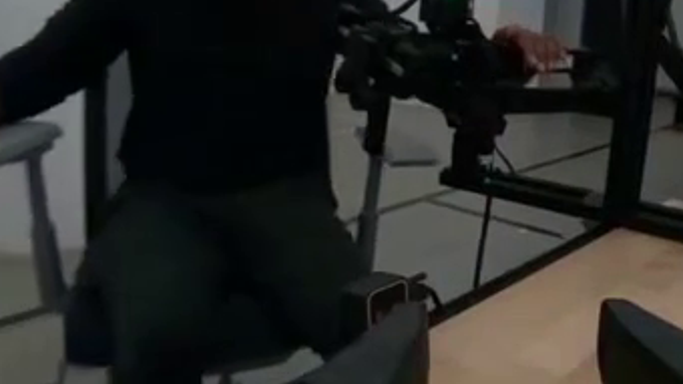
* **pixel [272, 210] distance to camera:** 851 mm
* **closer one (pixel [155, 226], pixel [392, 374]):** Pixel [392, 374]
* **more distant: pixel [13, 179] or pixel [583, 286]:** Pixel [13, 179]
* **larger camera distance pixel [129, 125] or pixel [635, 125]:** Pixel [129, 125]
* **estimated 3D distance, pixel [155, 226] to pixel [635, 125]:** 586 mm
